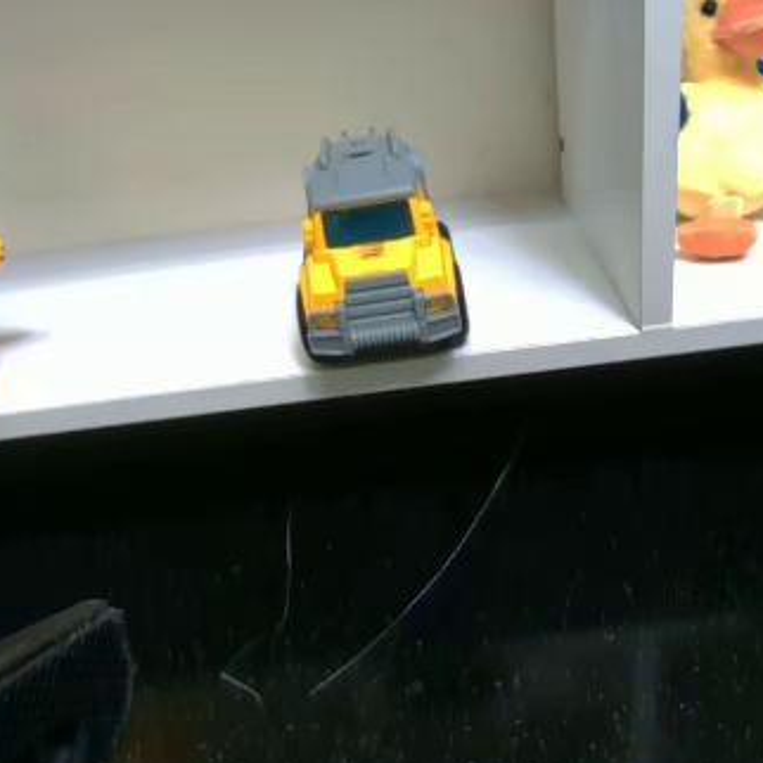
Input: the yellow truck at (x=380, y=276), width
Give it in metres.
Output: 0.055 metres
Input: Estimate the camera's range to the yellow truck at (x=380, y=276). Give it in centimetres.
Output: 27.1 centimetres
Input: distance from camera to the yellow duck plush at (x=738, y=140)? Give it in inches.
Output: 13.4 inches
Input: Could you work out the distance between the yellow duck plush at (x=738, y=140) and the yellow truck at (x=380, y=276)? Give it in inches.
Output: 7.2 inches
